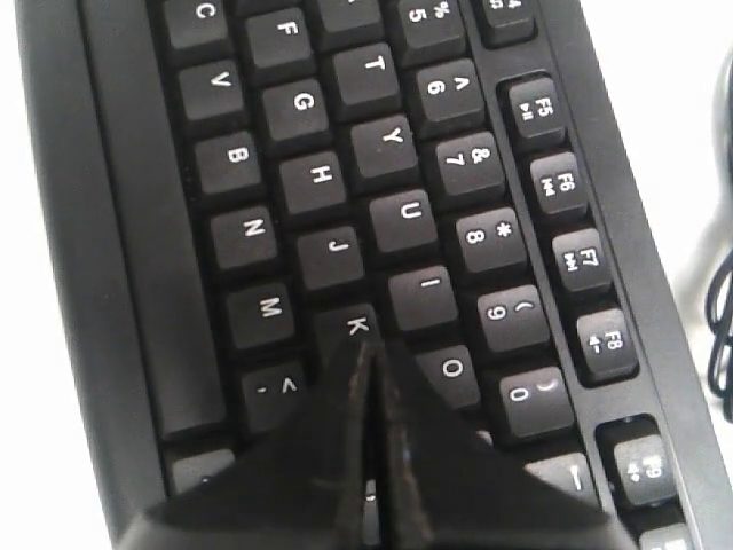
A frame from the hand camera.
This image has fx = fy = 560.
(1) Tell me whether the jaws would still fall short of the keyboard at [320, 171] once pushed 4.9 centimetres along their axis. Format: JSON
Solution: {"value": false}
(2) how far sideways is the keyboard at [320, 171] from the tool tip
In cm, please. Format: JSON Positive means right.
Solution: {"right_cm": -1.2}
